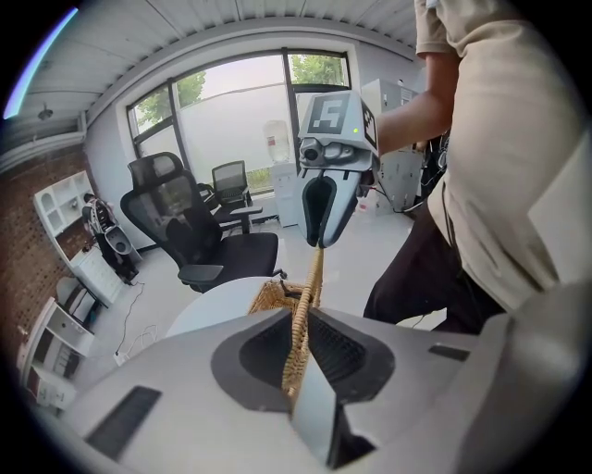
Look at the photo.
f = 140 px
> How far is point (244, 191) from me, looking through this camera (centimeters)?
About 149.6 cm
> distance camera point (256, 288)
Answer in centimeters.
About 39.7 cm
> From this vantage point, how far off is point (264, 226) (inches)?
About 82.9 in
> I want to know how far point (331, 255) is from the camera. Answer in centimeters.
About 146.9 cm
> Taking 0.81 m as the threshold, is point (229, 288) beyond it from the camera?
No
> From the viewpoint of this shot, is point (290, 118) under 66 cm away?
No
